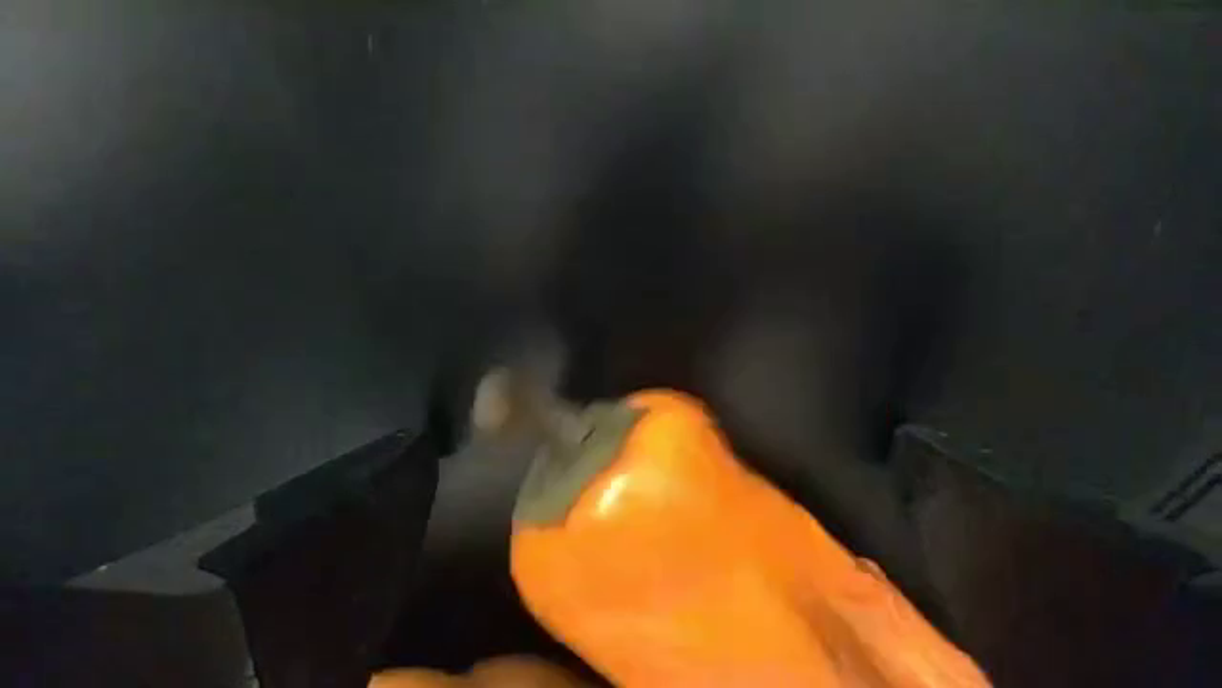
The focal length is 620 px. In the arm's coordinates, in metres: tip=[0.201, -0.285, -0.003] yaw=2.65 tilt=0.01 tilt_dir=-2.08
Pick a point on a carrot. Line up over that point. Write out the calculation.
Carrot: pixel (707, 555)
Where the gripper would land: (672, 458)
Error right in the image ≈ 0.003 m
Error up in the image ≈ -0.004 m
Image right, in the arm's axes = (cos(yaw), sin(yaw)) = (cos(2.65), sin(2.65)) = (-0.882, 0.472)
Image up, in the arm's axes = (-sin(yaw), cos(yaw)) = (-0.472, -0.882)
Move = error right · image right + error up · image up = 0.003 · (-0.882, 0.472) + (-0.004) · (-0.472, -0.882) = (-0.001, 0.005) m
Target = tip + move = (0.201, -0.285) + (-0.001, 0.005) = (0.200, -0.280) m
Distance to move = √((-0.001)² + 0.005²) = 0.005 m
Lined up before the move (within 0.02 m)? 0.005 < 0.02, so yes
